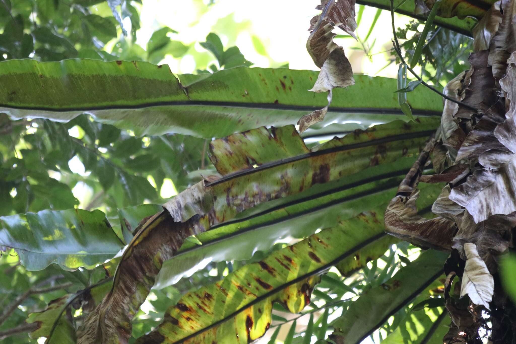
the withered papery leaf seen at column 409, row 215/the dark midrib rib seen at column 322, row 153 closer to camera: The withered papery leaf
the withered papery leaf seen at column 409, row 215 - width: 0.12 metres
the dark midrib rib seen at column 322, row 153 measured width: 0.01 metres
